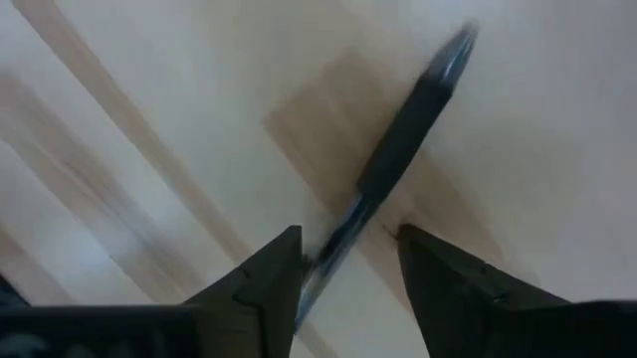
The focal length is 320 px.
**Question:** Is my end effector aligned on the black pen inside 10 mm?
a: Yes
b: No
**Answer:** b

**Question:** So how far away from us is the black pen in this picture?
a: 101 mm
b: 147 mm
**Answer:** a

